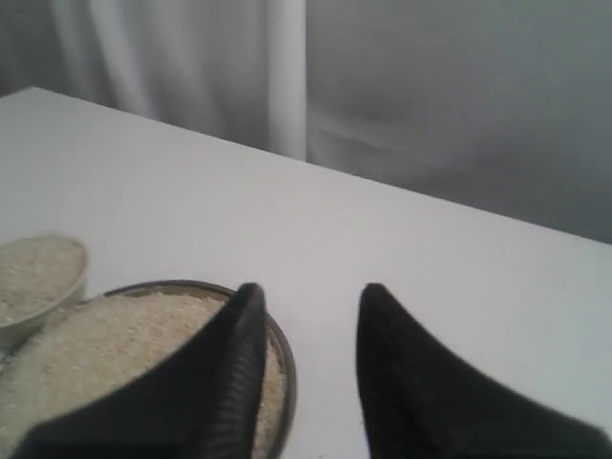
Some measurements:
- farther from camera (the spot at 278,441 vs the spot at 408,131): The spot at 408,131.
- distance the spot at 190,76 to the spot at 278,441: 67.2 cm.
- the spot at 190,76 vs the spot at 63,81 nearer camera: The spot at 190,76.
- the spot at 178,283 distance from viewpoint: 43.9 cm.
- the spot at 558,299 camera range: 46.2 cm.
